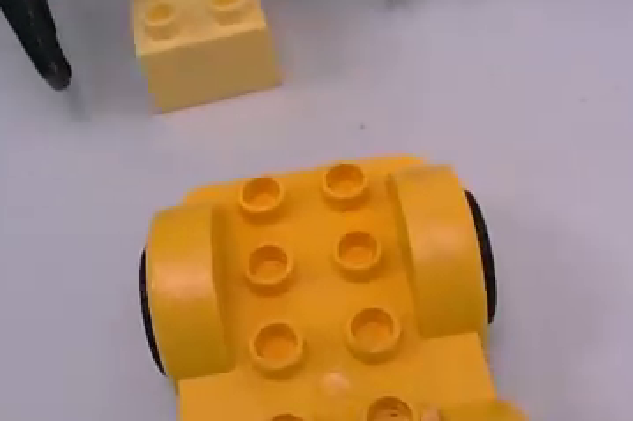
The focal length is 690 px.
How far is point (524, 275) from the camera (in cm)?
14.6
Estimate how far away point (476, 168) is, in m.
0.163
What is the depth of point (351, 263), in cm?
12.5
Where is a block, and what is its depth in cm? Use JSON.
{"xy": [201, 37], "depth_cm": 16.4}
